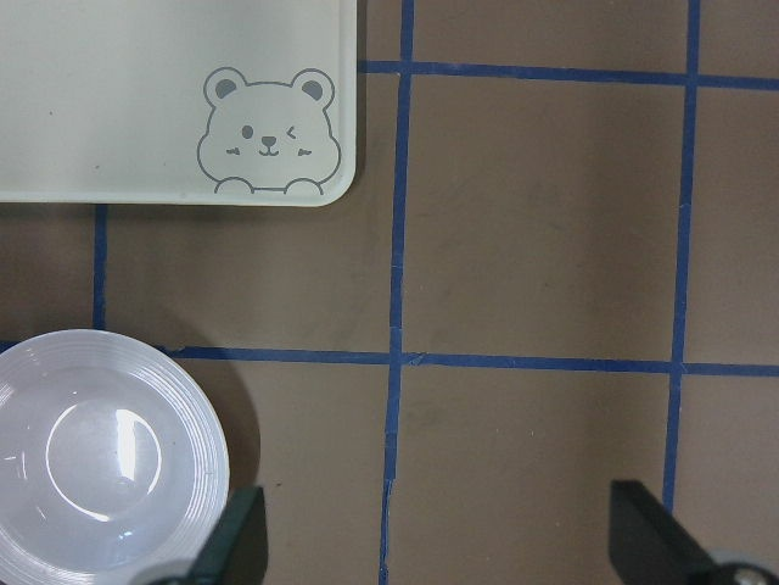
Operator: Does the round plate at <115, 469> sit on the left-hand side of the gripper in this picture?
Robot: yep
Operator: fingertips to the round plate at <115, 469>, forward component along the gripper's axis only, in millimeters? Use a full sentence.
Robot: In the gripper's forward direction, the gap from the tips to the round plate at <115, 469> measures 297 mm.
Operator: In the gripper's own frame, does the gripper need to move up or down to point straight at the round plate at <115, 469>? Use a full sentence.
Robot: In gripper coordinates, the vertical direction toward the round plate at <115, 469> is down.
